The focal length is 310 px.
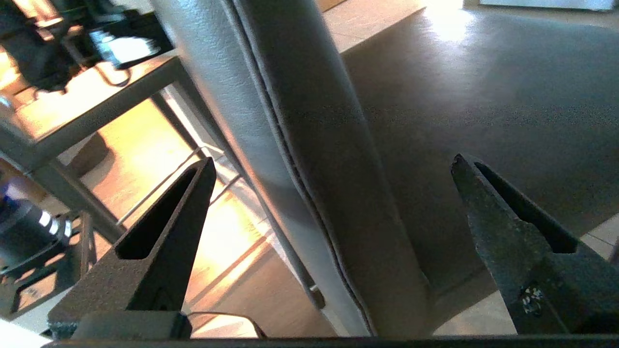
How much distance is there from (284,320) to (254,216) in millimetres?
393

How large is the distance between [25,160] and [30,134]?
75 millimetres

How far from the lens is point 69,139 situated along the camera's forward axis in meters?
0.683

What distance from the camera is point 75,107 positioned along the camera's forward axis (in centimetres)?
71.8

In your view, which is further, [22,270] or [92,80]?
[92,80]

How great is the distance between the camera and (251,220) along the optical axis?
3.486 ft

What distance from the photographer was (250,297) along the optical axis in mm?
851

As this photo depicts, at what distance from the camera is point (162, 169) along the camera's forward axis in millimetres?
1551

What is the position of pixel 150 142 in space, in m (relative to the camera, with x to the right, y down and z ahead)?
(-0.936, -0.203, 1.808)

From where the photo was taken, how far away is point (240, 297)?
0.858 meters

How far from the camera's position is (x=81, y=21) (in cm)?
39.3

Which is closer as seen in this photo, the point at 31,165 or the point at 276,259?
the point at 31,165

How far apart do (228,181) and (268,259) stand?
443mm

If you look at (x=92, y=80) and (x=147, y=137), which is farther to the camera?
(x=147, y=137)

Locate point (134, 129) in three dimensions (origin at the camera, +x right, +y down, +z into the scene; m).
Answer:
(-1.133, -0.305, 1.993)

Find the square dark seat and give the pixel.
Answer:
(483, 96)

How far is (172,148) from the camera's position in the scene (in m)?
1.659

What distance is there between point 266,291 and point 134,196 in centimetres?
97.8
